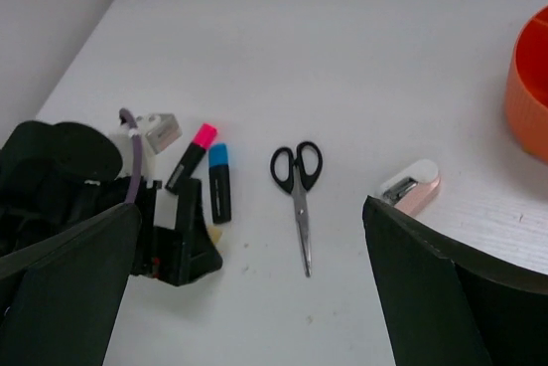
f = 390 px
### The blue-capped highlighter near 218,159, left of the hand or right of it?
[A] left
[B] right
A

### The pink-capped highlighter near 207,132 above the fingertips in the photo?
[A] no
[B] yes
B

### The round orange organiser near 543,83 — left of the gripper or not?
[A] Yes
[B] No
B

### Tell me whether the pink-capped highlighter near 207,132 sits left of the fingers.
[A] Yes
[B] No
A

